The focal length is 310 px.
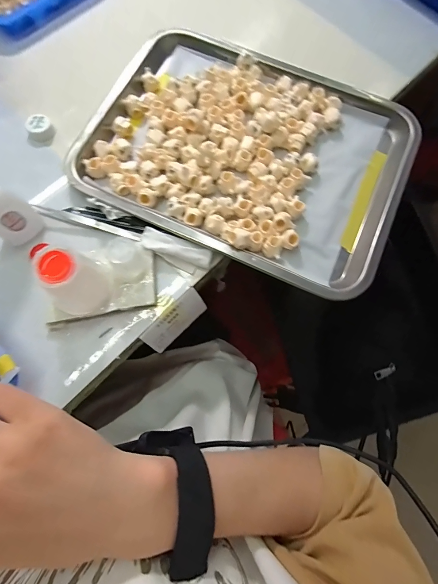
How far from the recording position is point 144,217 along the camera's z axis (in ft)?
1.101

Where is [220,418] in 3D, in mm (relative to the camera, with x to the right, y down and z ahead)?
(2, 152, 371)

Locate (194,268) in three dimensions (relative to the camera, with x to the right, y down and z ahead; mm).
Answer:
(-26, -25, 331)

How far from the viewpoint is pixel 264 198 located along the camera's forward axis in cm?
33.4

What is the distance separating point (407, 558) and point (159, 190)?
369mm

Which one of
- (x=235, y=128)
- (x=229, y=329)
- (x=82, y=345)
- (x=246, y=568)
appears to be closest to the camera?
(x=246, y=568)

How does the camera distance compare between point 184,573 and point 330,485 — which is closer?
point 184,573

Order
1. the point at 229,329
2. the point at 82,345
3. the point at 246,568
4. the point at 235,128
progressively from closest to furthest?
the point at 246,568 → the point at 82,345 → the point at 235,128 → the point at 229,329

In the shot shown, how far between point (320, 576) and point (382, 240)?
11.23 inches

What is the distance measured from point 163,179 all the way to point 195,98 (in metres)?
0.118

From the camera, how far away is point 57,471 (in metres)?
0.151

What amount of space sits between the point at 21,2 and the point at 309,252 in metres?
0.489

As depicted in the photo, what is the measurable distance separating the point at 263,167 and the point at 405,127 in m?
0.180

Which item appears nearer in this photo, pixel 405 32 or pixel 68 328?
pixel 68 328

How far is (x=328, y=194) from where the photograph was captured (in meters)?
0.356

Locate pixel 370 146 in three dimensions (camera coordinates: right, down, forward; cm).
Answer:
(18.2, -17.4, 37.1)

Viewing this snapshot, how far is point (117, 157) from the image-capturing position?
1.136 feet

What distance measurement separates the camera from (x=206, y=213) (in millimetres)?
334

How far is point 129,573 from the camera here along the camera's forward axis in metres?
0.167

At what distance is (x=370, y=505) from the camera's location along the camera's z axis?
0.745ft

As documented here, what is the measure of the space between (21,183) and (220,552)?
0.545m

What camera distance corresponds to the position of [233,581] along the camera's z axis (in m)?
0.184

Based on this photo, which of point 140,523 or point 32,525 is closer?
point 32,525
